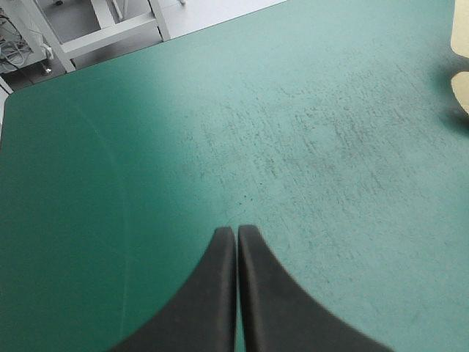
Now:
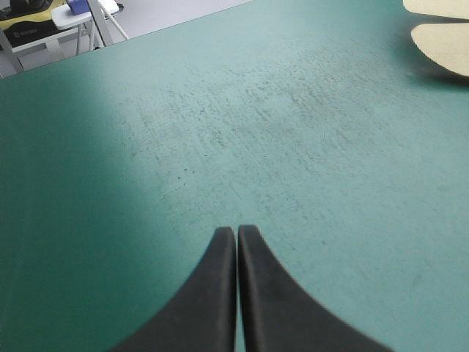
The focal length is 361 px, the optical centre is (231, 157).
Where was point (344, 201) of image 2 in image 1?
[369, 244]
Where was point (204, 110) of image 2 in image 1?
[258, 134]
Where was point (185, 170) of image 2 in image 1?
[245, 197]
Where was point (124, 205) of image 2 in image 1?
[199, 224]
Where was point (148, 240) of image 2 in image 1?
hidden
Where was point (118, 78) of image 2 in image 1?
[181, 84]
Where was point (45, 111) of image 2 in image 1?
[122, 116]
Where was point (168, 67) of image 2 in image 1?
[225, 77]
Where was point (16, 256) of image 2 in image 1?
[124, 259]
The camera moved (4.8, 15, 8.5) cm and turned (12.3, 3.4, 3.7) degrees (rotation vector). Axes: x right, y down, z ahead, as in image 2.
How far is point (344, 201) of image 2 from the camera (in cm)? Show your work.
In image 1: (369, 244)
Lens distortion: small
With the camera's turn undone = (369, 244) rotated by (-12.3, -3.4, -3.7) degrees = (362, 320)
Disparity in y = 320 - 201 = 119 px
Pixels from centre = 320 - 157 = 163 px
Depth = (focal length * move down - pixels from centre * move ahead) / disparity = (361 * 15 - 163 * 8.5) / 119 = (5415 - 1385.5) / 119 = 4029.5 / 119 = 33.9 cm
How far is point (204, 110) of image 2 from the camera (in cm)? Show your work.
In image 1: (258, 134)
Lens distortion: small
With the camera's turn undone = (258, 134) rotated by (-12.3, -3.4, -3.7) degrees = (238, 211)
Disparity in y = 211 - 110 = 101 px
Pixels from centre = 211 - 157 = 54 px
Depth = (focal length * move down - pixels from centre * move ahead) / disparity = (361 * 15 - 54 * 8.5) / 101 = (5415 - 459) / 101 = 4956 / 101 = 49.1 cm
